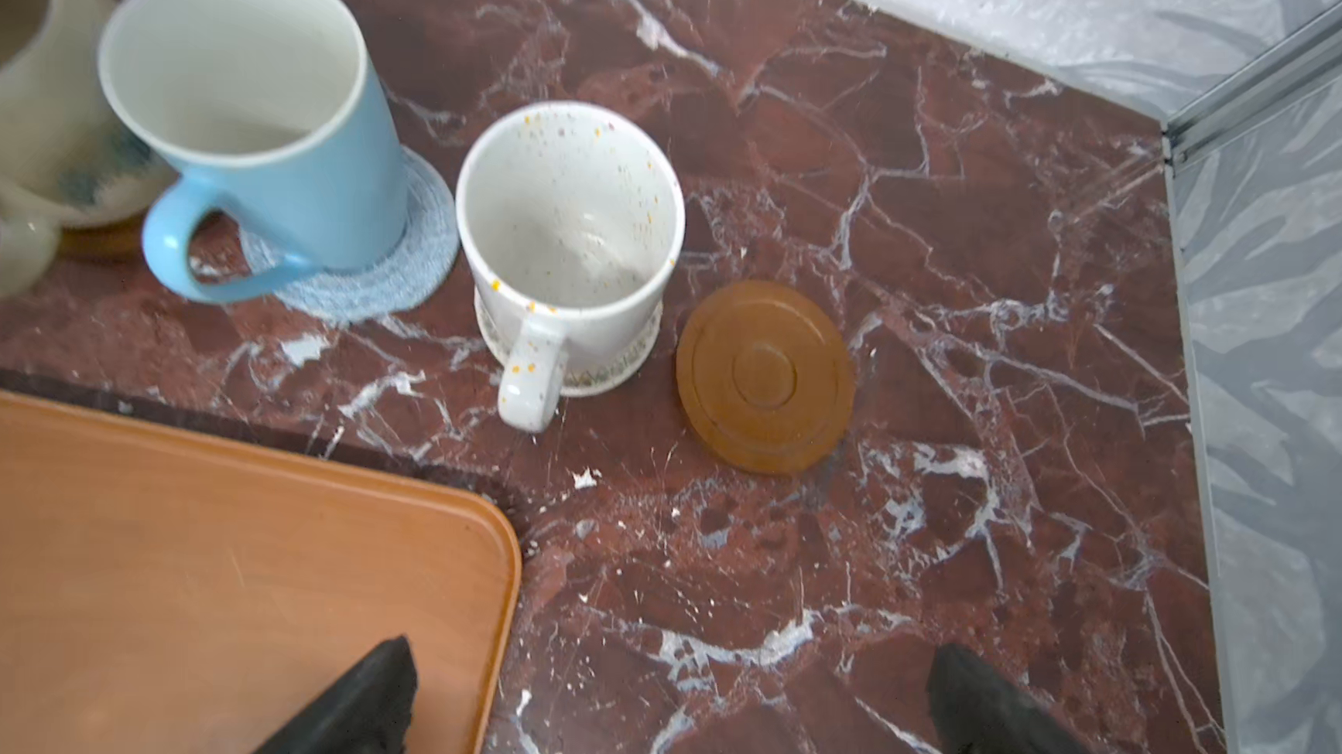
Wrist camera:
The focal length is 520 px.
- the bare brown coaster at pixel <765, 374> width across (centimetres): 11.1
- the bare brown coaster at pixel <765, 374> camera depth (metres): 0.307
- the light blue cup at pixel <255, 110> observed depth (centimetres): 24.0
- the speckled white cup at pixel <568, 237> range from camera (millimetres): 300
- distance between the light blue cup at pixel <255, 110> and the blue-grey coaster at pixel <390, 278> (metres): 0.088
